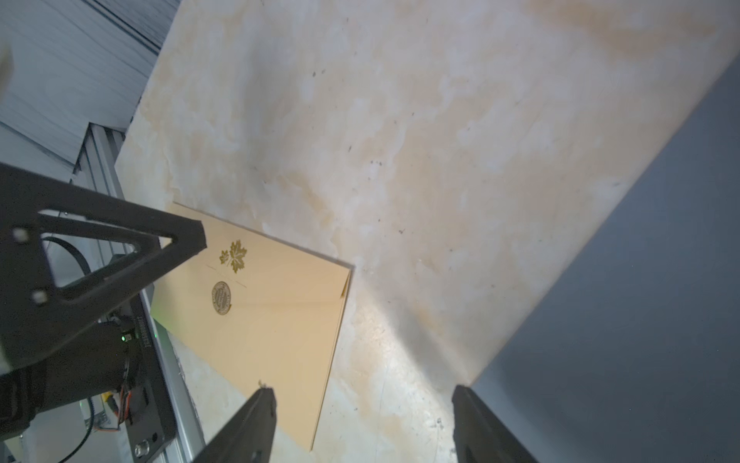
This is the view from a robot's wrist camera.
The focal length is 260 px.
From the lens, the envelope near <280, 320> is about 176mm away.
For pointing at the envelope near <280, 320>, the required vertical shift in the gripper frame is down.
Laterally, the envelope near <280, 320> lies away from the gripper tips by 58mm left.
